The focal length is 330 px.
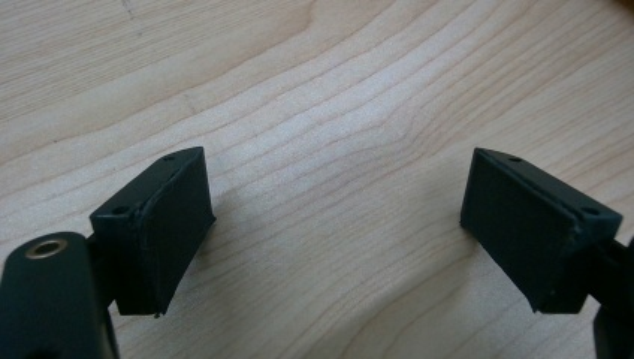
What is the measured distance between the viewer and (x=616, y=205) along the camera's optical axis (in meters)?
0.109

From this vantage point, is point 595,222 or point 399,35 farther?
point 399,35

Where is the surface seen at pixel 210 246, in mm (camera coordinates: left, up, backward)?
(34, -21, -101)

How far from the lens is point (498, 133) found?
0.119m

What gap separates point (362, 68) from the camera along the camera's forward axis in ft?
0.424

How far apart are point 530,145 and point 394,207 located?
0.057m

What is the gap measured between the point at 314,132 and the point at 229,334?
70mm

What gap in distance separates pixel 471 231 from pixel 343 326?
1.88 inches

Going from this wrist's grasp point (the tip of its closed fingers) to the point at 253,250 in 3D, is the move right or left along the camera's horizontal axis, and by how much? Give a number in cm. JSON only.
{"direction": "left", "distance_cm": 2.5}

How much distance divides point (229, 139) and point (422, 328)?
0.087 m

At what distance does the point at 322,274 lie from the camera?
0.099 m

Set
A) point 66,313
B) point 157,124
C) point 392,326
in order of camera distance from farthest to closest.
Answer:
point 157,124, point 392,326, point 66,313

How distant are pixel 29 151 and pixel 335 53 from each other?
0.384 ft

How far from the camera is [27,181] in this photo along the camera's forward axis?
10.8 centimetres

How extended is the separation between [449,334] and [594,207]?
5.2cm

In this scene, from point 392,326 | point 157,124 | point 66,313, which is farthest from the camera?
point 157,124

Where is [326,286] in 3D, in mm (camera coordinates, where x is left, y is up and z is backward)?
(-3, -32, -97)

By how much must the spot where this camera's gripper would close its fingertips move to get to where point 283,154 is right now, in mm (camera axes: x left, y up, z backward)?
(17, 4, -6)

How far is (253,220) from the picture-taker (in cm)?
10.5

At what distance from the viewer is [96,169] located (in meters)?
0.110

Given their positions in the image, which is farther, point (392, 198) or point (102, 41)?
point (102, 41)

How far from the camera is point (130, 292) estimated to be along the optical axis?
66mm

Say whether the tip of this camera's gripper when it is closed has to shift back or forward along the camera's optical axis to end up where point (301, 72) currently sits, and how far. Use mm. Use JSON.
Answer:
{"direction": "forward", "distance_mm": 20}

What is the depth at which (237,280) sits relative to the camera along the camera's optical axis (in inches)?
3.85

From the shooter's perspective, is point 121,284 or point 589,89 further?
point 589,89

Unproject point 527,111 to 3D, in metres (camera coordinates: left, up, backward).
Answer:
(-0.080, 0.026, -0.123)

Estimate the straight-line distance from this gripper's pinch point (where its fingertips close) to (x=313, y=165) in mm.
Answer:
8
